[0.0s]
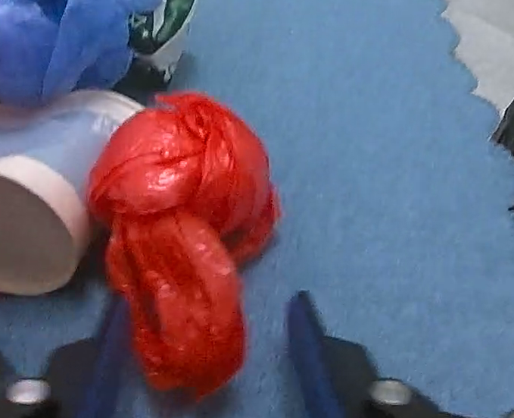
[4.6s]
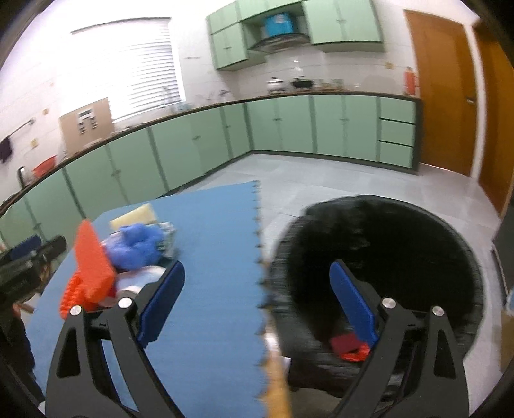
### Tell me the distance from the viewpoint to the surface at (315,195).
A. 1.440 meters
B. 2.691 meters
A

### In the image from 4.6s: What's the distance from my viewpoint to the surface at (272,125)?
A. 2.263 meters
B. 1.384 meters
A

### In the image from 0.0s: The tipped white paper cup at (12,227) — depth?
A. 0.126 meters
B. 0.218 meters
A

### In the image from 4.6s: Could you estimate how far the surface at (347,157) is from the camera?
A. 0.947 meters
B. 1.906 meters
B

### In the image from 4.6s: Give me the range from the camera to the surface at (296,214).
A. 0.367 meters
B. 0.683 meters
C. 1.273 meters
C

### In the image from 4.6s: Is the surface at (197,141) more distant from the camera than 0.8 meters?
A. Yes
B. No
A

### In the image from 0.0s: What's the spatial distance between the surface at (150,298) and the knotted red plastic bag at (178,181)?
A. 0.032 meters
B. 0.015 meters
A

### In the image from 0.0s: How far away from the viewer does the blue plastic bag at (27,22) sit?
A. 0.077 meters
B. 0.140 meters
B

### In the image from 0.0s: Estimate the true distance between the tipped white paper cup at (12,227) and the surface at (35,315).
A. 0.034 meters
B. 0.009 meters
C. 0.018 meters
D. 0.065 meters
A

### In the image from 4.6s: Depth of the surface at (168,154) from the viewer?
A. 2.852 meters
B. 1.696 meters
B

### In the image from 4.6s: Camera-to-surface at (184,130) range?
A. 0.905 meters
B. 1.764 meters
B

